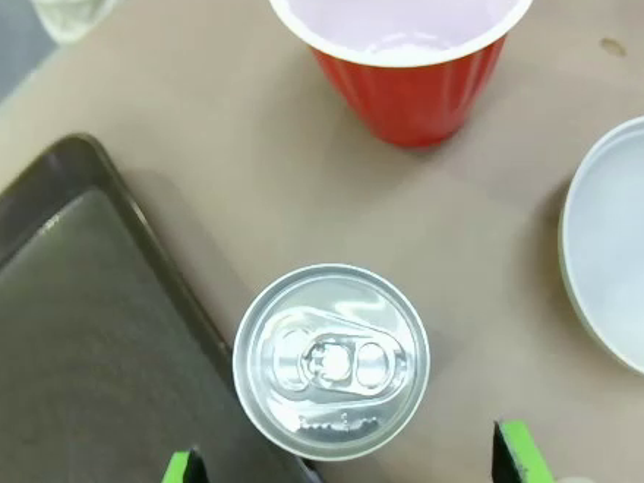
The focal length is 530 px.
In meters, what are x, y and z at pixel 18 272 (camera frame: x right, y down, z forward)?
(-0.181, 0.018, 0.281)

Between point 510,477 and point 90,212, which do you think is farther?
point 90,212

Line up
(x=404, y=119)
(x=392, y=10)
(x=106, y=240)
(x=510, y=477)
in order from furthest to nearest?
(x=106, y=240) → (x=392, y=10) → (x=404, y=119) → (x=510, y=477)

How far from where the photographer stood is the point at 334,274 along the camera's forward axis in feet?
0.445

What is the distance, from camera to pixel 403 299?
13.1 cm

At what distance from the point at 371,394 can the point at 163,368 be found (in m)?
0.156

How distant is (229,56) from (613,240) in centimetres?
22.9

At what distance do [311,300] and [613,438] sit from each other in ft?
0.577

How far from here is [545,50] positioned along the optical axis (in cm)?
25.7

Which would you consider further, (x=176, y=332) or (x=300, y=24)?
(x=176, y=332)

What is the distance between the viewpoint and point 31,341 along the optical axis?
26.9cm

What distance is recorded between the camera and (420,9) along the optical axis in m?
0.241

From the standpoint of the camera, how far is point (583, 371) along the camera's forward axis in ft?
0.724

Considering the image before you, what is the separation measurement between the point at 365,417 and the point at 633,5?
0.925 ft

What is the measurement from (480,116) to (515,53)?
0.045 meters

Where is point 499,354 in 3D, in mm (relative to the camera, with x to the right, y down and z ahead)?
(81, 52, 229)

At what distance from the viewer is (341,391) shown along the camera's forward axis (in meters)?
0.129

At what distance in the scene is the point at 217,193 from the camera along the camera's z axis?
27.1cm

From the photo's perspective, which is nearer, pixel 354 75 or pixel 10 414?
pixel 354 75

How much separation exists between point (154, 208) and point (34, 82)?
5.76 inches

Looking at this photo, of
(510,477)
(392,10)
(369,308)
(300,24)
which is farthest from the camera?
(392,10)

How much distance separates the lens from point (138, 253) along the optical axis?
0.879 ft

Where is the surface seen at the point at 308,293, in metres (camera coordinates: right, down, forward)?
(-0.004, 0.013, 0.135)
